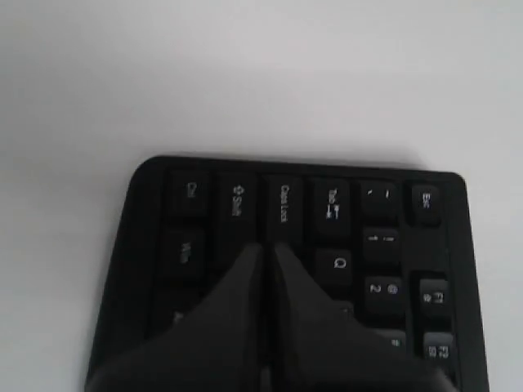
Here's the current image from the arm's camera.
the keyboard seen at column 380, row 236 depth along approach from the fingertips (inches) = 1.5
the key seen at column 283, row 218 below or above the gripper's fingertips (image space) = above
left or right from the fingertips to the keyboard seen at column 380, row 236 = right
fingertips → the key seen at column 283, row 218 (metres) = 0.042
